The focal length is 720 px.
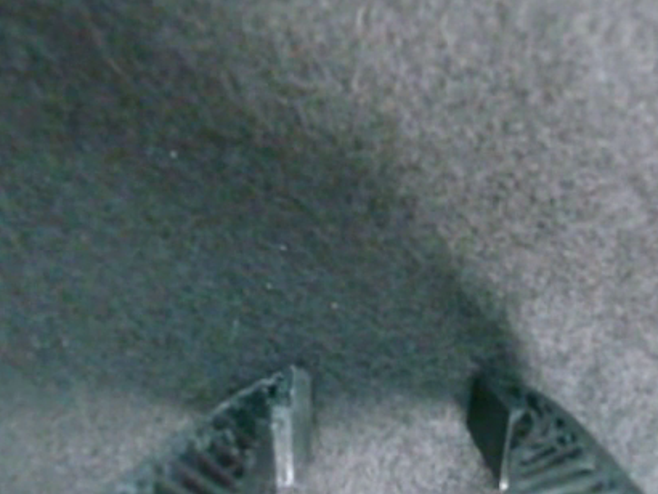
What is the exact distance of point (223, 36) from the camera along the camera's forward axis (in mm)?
122

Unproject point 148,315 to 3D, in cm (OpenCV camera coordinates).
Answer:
(-3.3, 1.3, 13.5)

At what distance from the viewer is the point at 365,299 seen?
0.134m

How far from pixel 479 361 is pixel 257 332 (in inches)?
1.67

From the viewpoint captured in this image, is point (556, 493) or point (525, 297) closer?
point (556, 493)

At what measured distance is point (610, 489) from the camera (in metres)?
0.090

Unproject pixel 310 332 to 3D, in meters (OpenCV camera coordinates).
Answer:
(-0.003, 0.016, 0.136)

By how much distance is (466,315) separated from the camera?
135 millimetres

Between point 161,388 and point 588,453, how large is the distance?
79 millimetres

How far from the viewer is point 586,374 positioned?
0.448ft

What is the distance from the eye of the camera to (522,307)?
0.134 metres

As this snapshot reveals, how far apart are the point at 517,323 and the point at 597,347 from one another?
1.6cm

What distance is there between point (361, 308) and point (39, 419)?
2.54 inches

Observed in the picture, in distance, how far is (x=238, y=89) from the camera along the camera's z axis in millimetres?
126

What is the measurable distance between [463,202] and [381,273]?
0.065ft

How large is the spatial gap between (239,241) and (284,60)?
0.108 feet

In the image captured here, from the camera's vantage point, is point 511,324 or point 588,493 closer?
point 588,493

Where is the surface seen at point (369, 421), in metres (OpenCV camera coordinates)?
(0.008, 0.034, 0.138)

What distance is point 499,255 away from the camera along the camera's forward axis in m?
0.132

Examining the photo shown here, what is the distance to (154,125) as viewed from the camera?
5.06 inches
